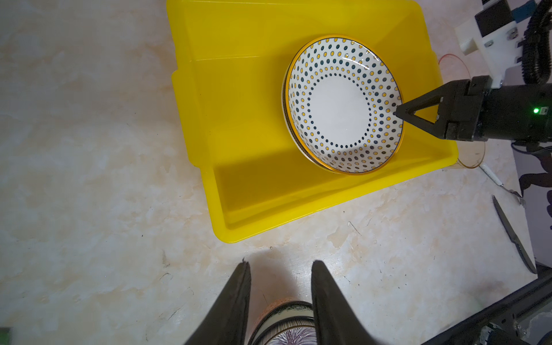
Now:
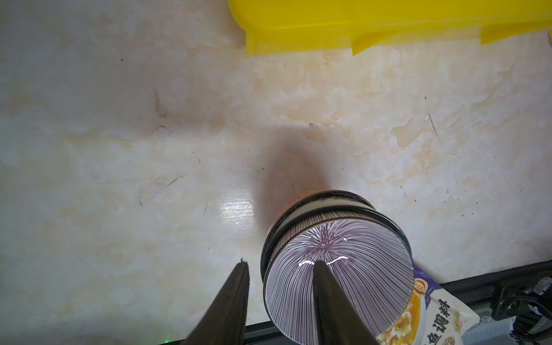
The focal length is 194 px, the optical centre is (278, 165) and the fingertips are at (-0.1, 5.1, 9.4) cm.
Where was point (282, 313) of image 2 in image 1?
out of view
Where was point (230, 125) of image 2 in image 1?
[214, 261]
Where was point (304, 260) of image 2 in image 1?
out of view
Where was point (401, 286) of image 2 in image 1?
out of view
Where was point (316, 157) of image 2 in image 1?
[278, 269]
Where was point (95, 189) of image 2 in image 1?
[112, 335]
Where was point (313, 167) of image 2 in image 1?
[277, 277]
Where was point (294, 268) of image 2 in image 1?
out of view
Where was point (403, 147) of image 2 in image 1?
[338, 247]
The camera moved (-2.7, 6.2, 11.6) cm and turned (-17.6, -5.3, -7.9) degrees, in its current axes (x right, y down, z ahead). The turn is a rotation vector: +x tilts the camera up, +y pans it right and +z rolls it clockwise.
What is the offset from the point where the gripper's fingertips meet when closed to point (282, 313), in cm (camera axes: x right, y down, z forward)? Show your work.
Same point in image 1: out of view, so can't triangulate
Estimated depth ≈ 15.0 cm
Right of the camera ≈ 0.3 cm
Down from the camera ≈ 10.7 cm
Offset = (right, down, depth) - fingertips = (0.3, 10.7, 15.0) - (-0.1, 5.1, 9.4) = (0.4, 5.6, 5.6) cm
Between the fingers? no
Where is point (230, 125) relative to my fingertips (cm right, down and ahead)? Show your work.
Same point in image 1: (214, 261)
Lens distortion: small, but non-square pixels can throw off triangulation
Estimated depth ≈ 18.8 cm
Right of the camera ≈ -4.7 cm
Down from the camera ≈ -3.6 cm
Offset = (right, down, depth) - fingertips = (-4.7, -3.6, 18.8) - (-0.1, 5.1, 9.4) = (-4.6, -8.7, 9.4) cm
Between the fingers? no
